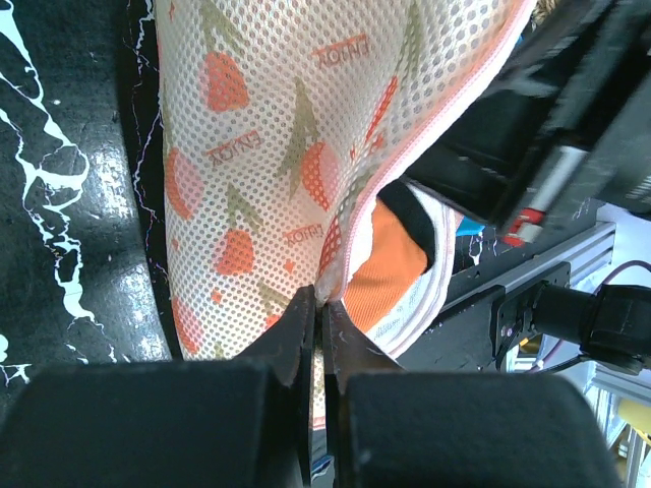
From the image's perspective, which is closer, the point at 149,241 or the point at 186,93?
the point at 186,93

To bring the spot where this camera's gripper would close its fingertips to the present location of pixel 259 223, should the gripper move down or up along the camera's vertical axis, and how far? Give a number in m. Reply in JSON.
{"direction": "up", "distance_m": 0.030}

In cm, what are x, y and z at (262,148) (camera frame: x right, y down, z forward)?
(-2.7, -4.1, 16.4)

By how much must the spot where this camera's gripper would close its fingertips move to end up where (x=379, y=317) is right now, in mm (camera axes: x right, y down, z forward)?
(36, 25, 104)

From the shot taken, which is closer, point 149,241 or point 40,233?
point 40,233

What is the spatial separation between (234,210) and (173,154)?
3.8 centimetres

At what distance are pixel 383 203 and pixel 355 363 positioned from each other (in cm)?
17.1

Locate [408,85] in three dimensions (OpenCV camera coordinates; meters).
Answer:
(0.023, -0.045, 0.110)

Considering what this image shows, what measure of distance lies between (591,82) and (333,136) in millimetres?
98

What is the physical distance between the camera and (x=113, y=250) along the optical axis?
191 mm

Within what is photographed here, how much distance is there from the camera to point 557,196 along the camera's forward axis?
6.35 inches

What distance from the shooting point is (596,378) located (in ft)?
2.48

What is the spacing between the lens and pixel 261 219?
0.556 feet

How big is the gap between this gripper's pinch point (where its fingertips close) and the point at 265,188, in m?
0.05

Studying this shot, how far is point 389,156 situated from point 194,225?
103mm

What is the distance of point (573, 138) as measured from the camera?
156 mm

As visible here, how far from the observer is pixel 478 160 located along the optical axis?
184mm

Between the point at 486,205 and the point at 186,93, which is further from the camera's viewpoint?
the point at 486,205

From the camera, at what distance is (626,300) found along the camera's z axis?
0.41 metres

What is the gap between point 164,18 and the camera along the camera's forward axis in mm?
172

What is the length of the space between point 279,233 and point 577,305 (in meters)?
0.42

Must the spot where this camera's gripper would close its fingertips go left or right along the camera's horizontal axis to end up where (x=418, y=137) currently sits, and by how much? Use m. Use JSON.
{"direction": "right", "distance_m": 0.027}

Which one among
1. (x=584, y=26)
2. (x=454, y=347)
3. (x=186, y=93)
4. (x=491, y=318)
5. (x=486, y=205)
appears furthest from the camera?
(x=491, y=318)

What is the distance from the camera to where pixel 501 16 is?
0.319 ft

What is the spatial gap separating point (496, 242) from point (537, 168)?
0.937ft

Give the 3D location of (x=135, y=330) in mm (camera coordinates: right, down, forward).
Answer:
(-99, 43, 204)

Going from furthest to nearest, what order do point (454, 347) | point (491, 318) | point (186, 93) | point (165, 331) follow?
point (491, 318)
point (454, 347)
point (165, 331)
point (186, 93)
